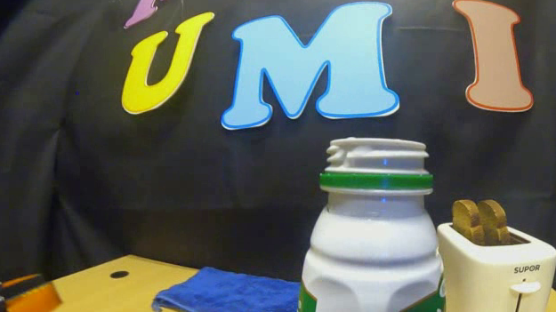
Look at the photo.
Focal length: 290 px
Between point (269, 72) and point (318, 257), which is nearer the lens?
Point (318, 257).

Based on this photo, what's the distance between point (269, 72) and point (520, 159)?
Roughly 527 millimetres.

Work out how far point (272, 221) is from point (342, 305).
Roughly 488 millimetres.

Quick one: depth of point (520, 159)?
Roughly 383 millimetres.

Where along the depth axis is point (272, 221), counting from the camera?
Roughly 547 millimetres.

